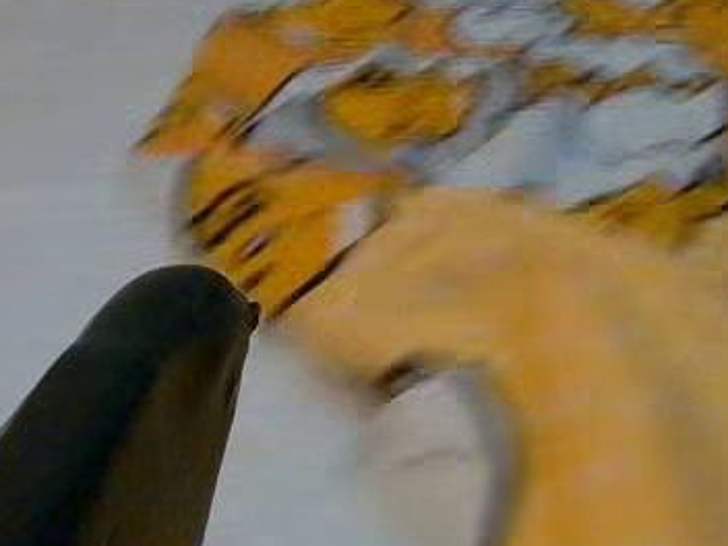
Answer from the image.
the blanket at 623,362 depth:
28 cm
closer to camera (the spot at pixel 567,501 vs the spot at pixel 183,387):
The spot at pixel 183,387
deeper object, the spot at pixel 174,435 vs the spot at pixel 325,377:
The spot at pixel 325,377
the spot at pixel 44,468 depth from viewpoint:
7 cm
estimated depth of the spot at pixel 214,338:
9 cm
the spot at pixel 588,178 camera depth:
45 cm
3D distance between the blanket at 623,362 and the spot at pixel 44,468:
24 cm
